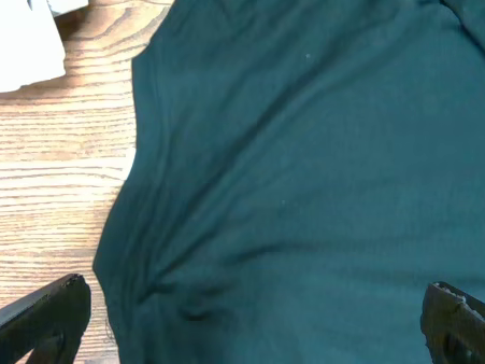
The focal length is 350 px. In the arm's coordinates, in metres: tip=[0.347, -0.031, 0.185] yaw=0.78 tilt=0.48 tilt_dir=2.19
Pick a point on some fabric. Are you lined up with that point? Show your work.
Fabric: at (368, 164)
Going straight down, the gripper lands at: (237, 216)
Error right in the image ≈ 0.111 m
Error up in the image ≈ 0.044 m
Image right, in the arm's axes = (cos(yaw), sin(yaw)) = (cos(0.78), sin(0.78)) = (0.711, 0.703)
Image up, in the arm's axes = (-sin(yaw), cos(yaw)) = (-0.703, 0.711)
Move = error right * image right + error up * image up = 0.111 * (0.711, 0.703) + 0.044 * (-0.703, 0.711) = (0.048, 0.109) m
Target = tip + move = (0.347, -0.031) + (0.048, 0.109) = (0.395, 0.078) m
Length of the move = sqrt(0.048^2 + 0.109^2) = 0.119 m
Lined up (within 0.02 m)? 0.119 >= 0.02, so no
